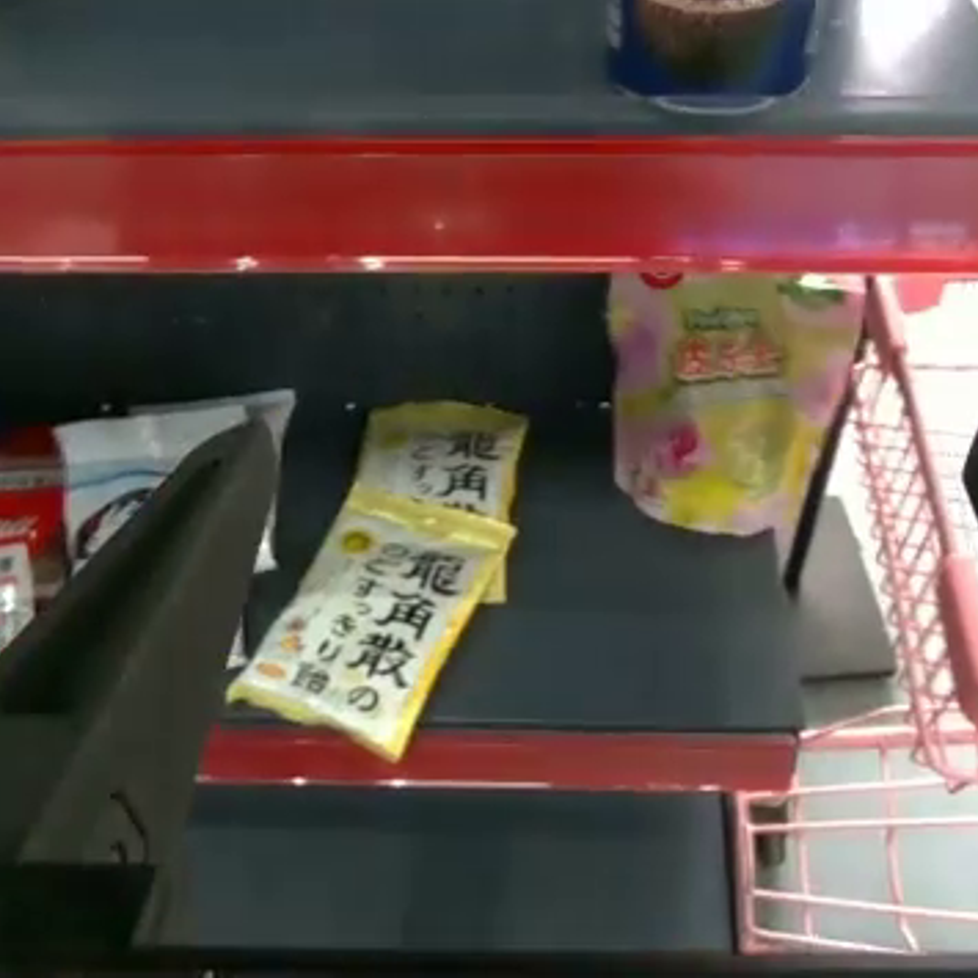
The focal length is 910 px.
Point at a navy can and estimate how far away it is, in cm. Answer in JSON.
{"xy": [712, 42], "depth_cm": 25.7}
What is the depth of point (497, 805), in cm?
100.8
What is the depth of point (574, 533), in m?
0.727
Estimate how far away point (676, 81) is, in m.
0.268
